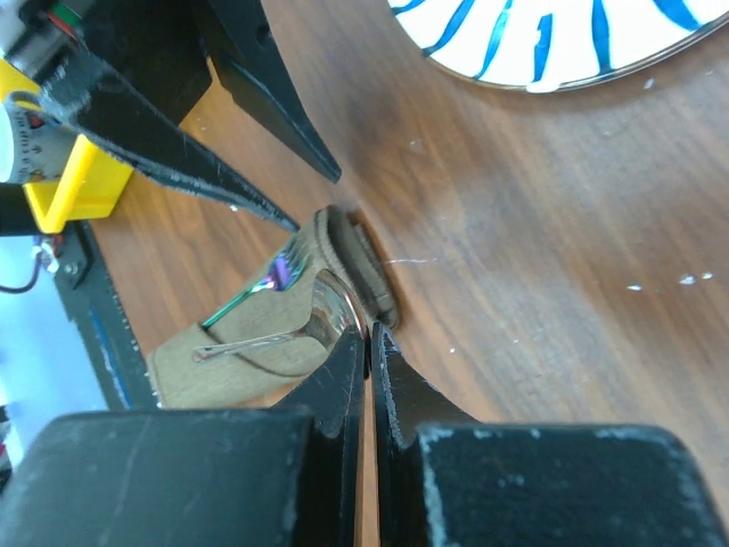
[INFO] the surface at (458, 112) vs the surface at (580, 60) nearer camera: The surface at (580, 60)
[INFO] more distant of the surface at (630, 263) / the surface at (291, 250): The surface at (291, 250)
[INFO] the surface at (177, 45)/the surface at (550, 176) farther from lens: The surface at (550, 176)
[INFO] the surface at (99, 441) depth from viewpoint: 3.3 centimetres
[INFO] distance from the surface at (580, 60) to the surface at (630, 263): 8.9 centimetres
